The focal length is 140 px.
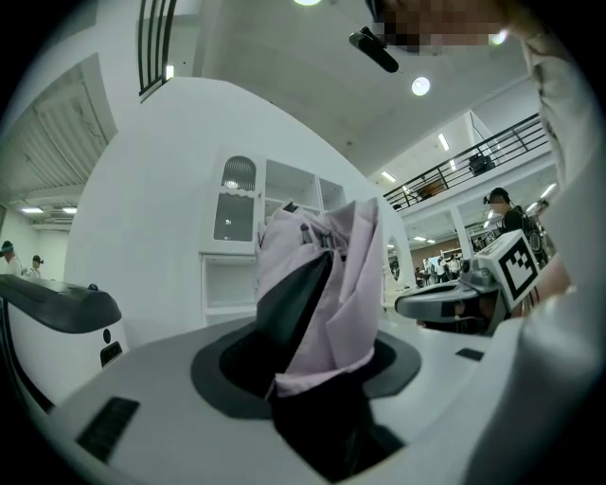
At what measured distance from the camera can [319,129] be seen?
3.748m

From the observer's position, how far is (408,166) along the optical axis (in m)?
4.325

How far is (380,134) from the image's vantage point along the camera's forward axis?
359.0 cm

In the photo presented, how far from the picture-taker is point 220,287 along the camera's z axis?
736 millimetres

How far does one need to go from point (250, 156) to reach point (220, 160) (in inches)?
7.30

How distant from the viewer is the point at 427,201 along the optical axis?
9.569 feet

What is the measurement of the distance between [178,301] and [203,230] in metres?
0.317

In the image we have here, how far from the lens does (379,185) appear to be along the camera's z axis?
5396 millimetres

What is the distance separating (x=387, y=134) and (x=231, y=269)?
214.21 inches

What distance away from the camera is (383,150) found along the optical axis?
3937mm

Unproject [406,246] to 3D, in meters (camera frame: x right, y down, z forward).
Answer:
(1.682, 0.047, 2.023)

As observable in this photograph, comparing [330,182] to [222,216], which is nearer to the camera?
[222,216]

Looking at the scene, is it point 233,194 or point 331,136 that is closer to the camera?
point 233,194

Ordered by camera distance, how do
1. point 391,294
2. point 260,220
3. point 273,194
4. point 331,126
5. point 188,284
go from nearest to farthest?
point 188,284
point 260,220
point 273,194
point 391,294
point 331,126

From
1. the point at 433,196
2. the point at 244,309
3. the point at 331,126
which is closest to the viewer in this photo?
the point at 244,309

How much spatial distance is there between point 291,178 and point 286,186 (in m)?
0.089

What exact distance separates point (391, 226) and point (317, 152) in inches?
55.58

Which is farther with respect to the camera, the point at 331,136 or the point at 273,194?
the point at 331,136

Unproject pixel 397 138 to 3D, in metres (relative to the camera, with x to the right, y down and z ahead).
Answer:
(2.978, -3.320, 3.426)

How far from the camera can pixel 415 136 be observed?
10.130ft

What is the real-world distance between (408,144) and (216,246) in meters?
5.610

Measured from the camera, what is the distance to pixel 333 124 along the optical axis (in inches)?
141.61

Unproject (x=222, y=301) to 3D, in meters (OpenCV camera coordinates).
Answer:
(-0.458, 0.330, 0.720)
